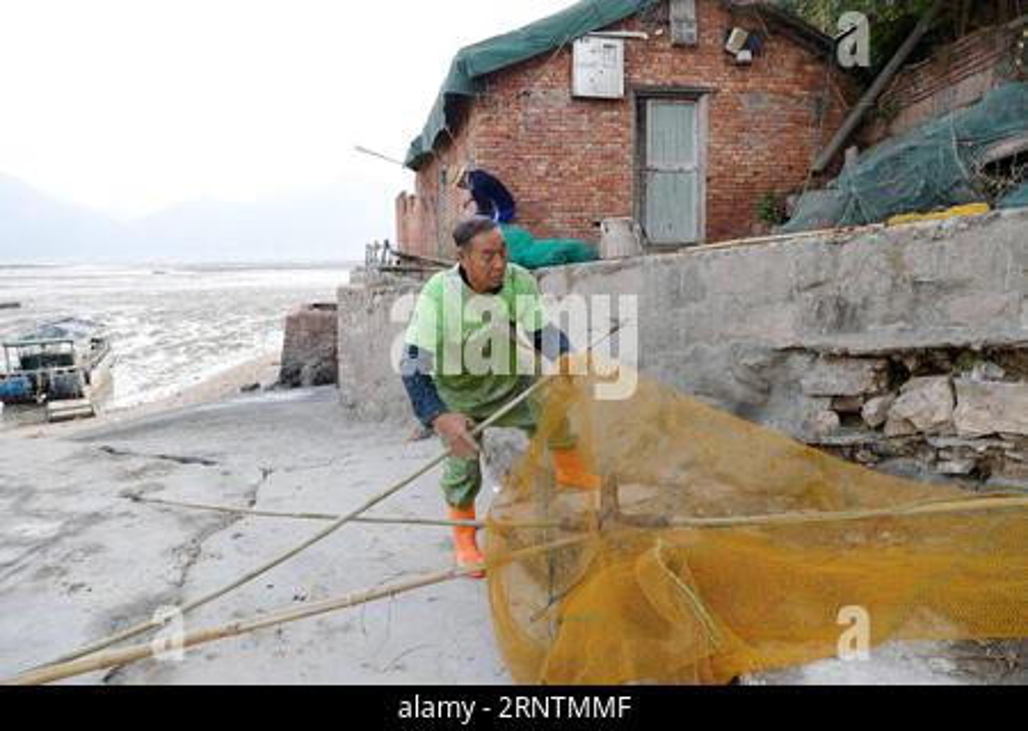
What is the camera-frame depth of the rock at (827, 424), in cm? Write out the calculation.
Edge pixels: (810, 423), (840, 423)
Physical span parallel to the image plane ≈ 15.6 cm
Apparent span = 840 − 810 = 30 px
Focal length ≈ 730 px
Distance = focal length × physical span / apparent span = 730 × 15.6 / 30 = 379.6 cm
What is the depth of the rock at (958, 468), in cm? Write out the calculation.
Edge pixels: (935, 466), (976, 466)
Physical span parallel to the image plane ≈ 18.6 cm
Apparent span = 976 − 935 = 41 px
Distance = focal length × physical span / apparent span = 730 × 18.6 / 41 = 331.2 cm
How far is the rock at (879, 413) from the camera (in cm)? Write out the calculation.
Edge pixels: (885, 393), (871, 429)
Physical span parallel to the image plane ≈ 19.2 cm
Apparent span = √((885 − 871)² + (429 − 393)²) = 39 px
Distance = focal length × physical span / apparent span = 730 × 19.2 / 39 = 359.4 cm
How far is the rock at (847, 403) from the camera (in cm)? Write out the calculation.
Edge pixels: (831, 405), (863, 404)
Physical span parallel to the image plane ≈ 16.8 cm
Apparent span = √((863 − 831)² + (405 − 404)²) = 32 px
Distance = focal length × physical span / apparent span = 730 × 16.8 / 32 = 383.2 cm
